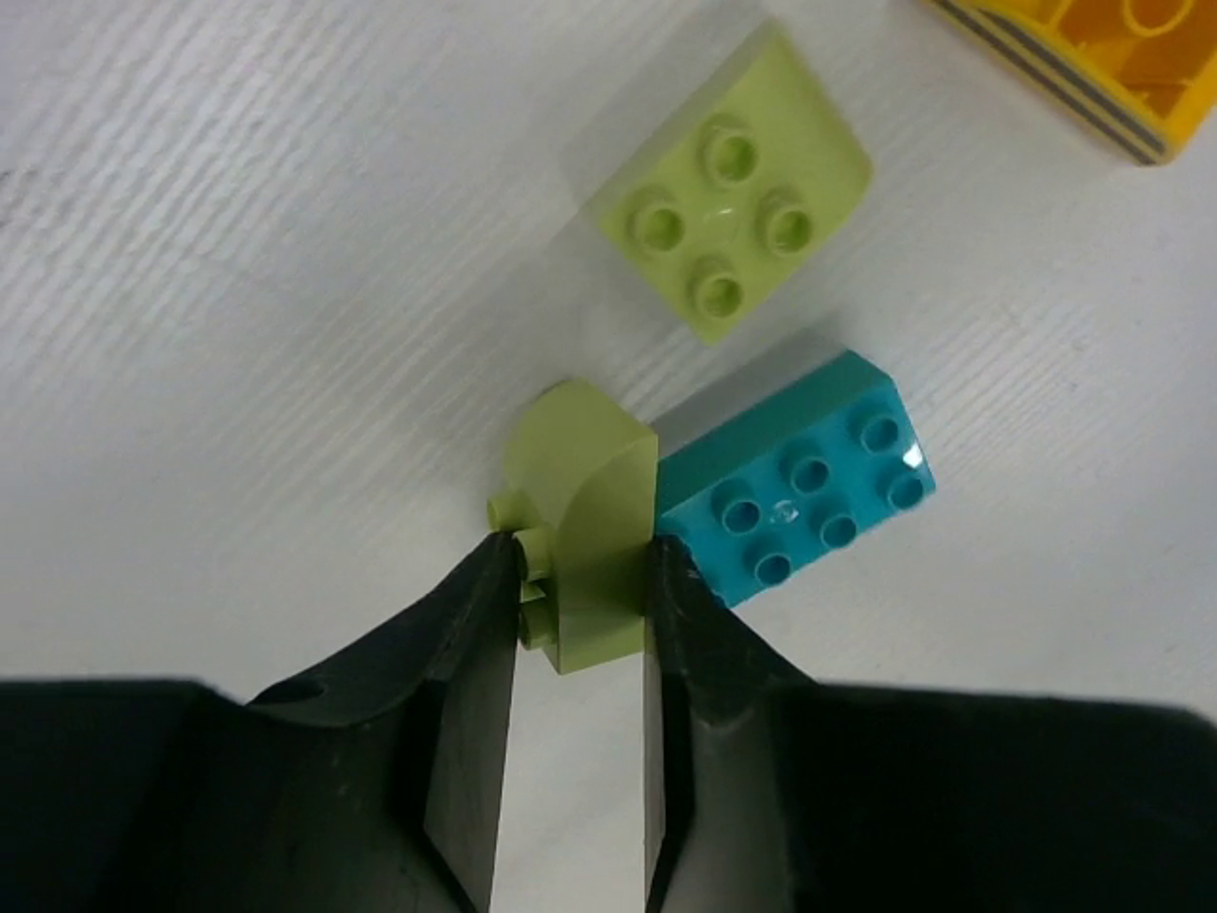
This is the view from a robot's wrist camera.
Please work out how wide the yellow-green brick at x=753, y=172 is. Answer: It measures about 4.4 cm.
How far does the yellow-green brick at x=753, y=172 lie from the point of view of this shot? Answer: It's 12.2 cm away.
